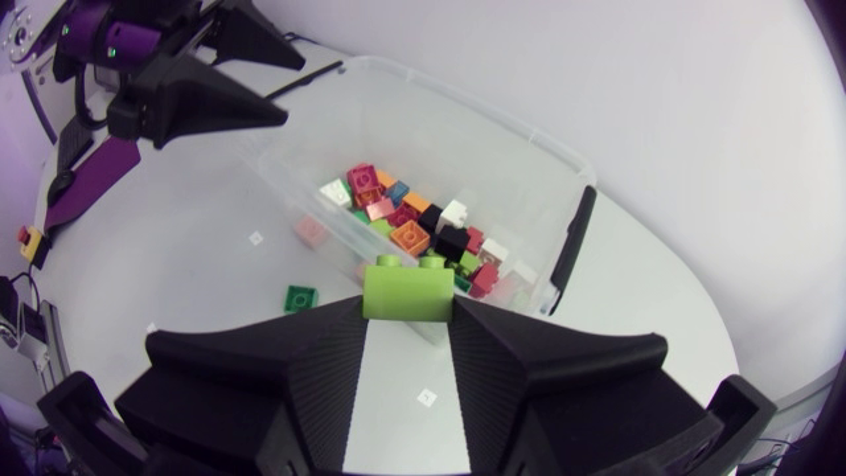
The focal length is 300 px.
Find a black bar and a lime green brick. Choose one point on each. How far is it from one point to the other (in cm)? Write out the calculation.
Black bar: at (573, 245), depth ≈ 17.3 cm
Lime green brick: at (409, 287), depth ≈ 10.2 cm
Gap in the image plane ≈ 10.5 cm
Depth gap = 17.3 - 10.2 = 7.1 cm
Total distance = √(gap in the image plane² + depth gap²) = √(10.5² + 7.1²) = 12.7 cm
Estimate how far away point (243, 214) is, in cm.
37.3
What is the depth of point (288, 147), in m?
0.293
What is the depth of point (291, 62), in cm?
19.8
